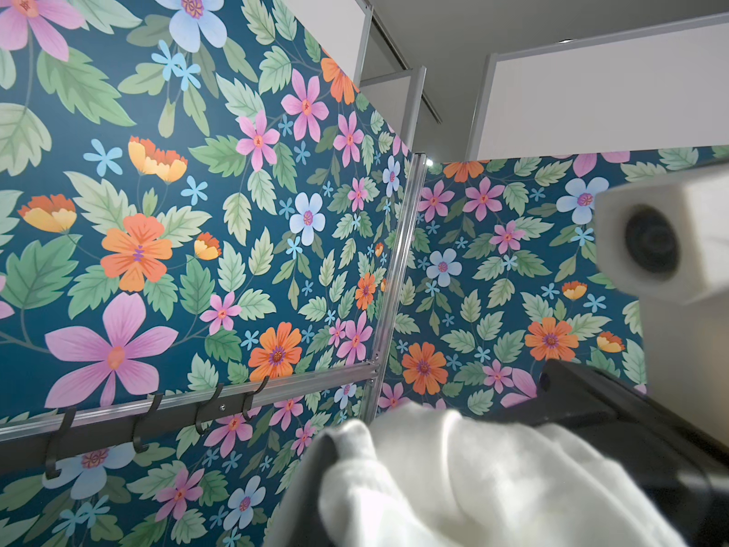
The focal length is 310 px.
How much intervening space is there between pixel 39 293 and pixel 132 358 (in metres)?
0.116

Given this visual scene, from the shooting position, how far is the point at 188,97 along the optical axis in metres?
0.349

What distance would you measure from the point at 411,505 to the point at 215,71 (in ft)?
1.487

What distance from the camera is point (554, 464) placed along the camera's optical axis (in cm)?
8.4

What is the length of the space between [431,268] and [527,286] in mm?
219

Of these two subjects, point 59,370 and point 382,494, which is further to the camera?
point 59,370

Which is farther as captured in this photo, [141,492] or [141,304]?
[141,492]

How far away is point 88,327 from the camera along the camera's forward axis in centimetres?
31.3

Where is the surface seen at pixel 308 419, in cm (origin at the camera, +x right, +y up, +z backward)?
(-12.5, -29.8, -65.8)

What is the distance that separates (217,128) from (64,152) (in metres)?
0.162

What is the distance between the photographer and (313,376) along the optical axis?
1.950 feet

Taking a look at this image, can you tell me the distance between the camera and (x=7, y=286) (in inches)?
10.12

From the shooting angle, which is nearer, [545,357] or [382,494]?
[382,494]

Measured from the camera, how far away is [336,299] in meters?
0.657

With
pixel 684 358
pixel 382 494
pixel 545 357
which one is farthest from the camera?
pixel 545 357

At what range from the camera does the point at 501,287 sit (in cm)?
70.0

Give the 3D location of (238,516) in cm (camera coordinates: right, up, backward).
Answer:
(-23.1, -41.6, -54.1)

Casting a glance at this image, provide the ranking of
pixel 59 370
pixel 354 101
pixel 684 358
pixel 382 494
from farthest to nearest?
pixel 354 101 → pixel 59 370 → pixel 684 358 → pixel 382 494

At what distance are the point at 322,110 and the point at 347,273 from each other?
305 millimetres

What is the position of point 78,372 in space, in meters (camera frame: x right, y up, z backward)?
(-0.313, -0.101, -0.312)

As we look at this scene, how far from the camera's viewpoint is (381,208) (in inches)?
29.15

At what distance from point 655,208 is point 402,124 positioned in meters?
0.942

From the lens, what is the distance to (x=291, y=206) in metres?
0.505
